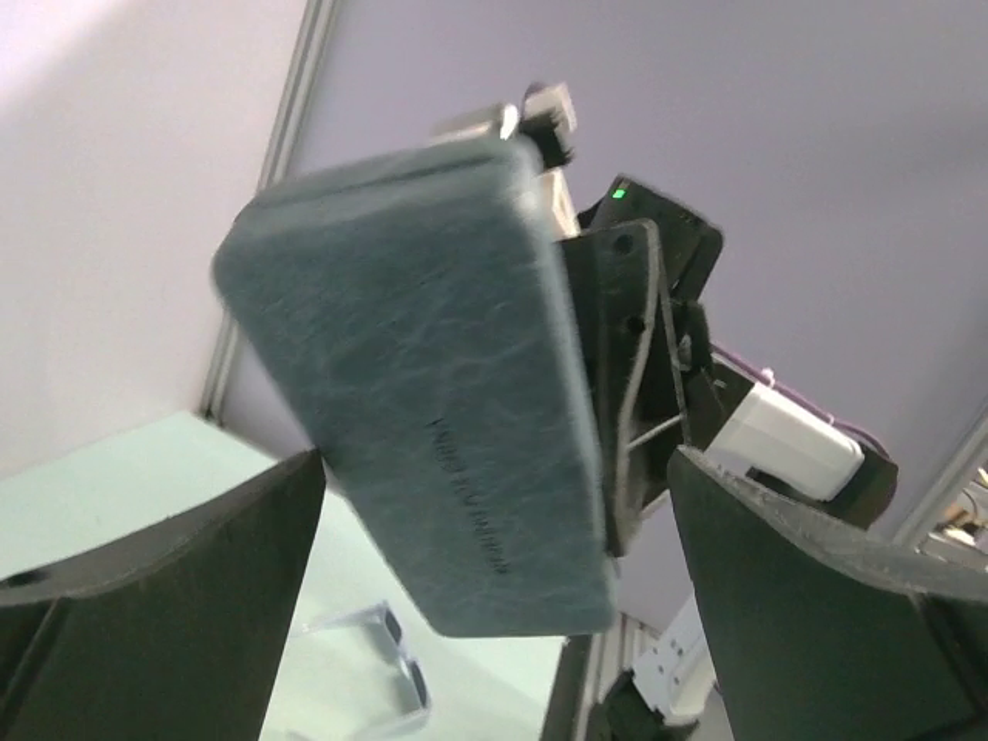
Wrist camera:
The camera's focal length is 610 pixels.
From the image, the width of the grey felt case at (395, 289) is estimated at 7cm.
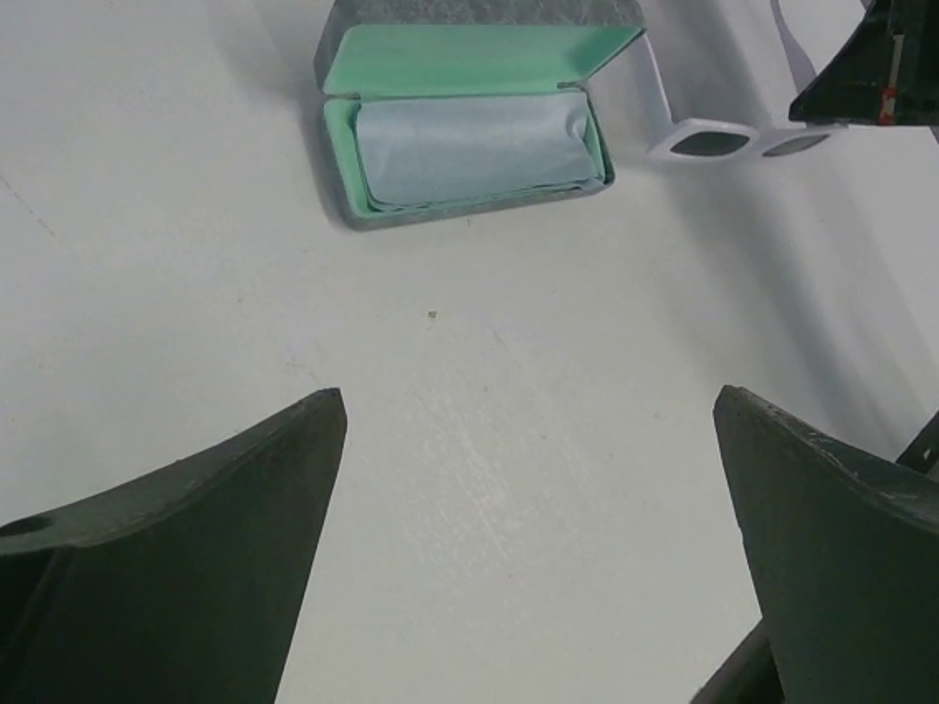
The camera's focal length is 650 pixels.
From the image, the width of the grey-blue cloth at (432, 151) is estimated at 6cm.
